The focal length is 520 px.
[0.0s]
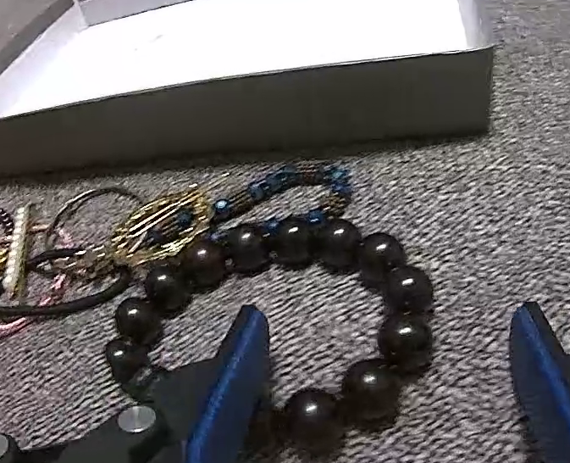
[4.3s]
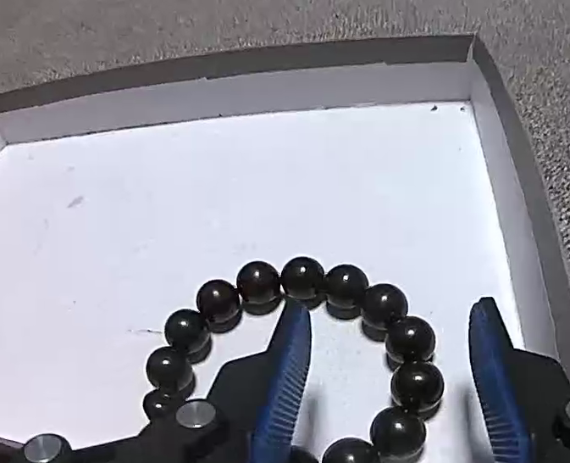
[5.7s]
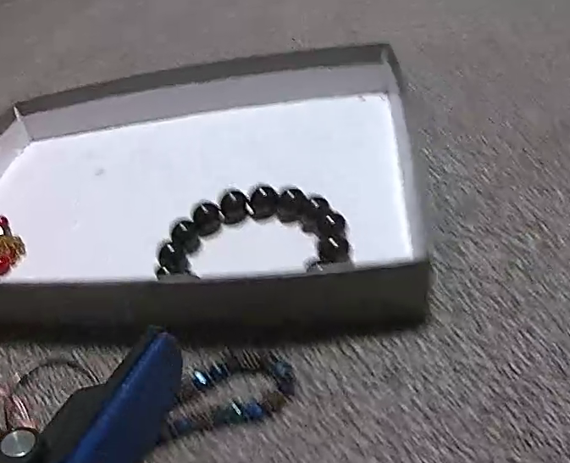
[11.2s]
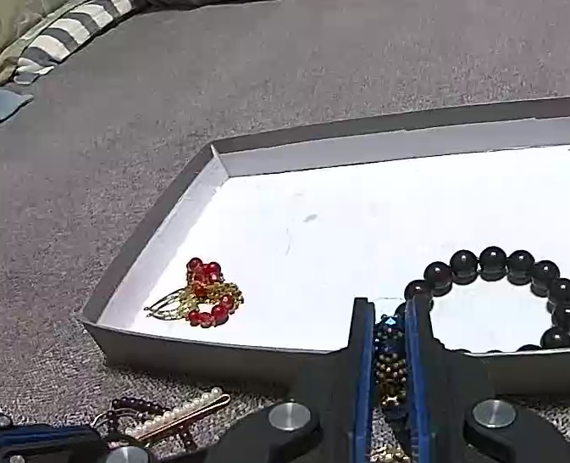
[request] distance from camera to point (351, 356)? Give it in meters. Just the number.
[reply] 0.097
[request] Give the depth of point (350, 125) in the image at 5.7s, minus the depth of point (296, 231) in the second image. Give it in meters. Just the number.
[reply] 0.108
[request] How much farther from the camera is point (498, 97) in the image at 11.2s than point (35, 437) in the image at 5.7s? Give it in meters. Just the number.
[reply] 0.310
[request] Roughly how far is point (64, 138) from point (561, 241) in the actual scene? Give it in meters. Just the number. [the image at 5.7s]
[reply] 0.338
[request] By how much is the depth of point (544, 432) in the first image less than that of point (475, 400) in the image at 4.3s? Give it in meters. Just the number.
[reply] 0.050
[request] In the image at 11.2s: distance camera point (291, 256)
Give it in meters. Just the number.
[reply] 0.316
